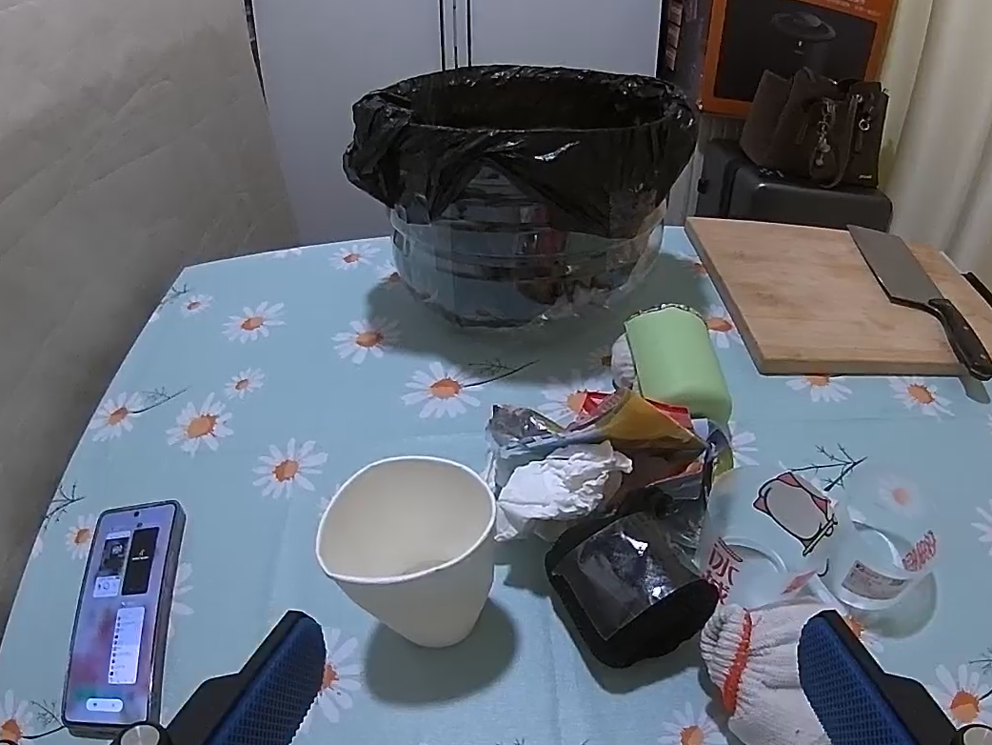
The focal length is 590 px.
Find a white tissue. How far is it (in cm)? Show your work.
Pixel: (567, 483)
Edge pixels: (549, 456), (570, 520)
Apparent size = sqrt((570 - 549)**2 + (520 - 456)**2) = 67 px
Physical size ~ 3.7 cm
Distance = focal length * physical size / apparent size = 590 * 3.7 / 67 = 32.6 cm
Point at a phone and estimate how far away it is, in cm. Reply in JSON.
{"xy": [112, 686], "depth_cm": 25.1}
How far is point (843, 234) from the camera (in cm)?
61.5
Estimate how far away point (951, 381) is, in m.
0.47
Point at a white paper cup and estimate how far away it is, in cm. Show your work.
Pixel: (408, 531)
Edge pixels: (373, 614), (459, 464)
Apparent size = sqrt((459 - 373)**2 + (614 - 464)**2) = 173 px
Physical size ~ 8.1 cm
Distance = focal length * physical size / apparent size = 590 * 8.1 / 173 = 27.6 cm
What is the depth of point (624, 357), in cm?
41.8
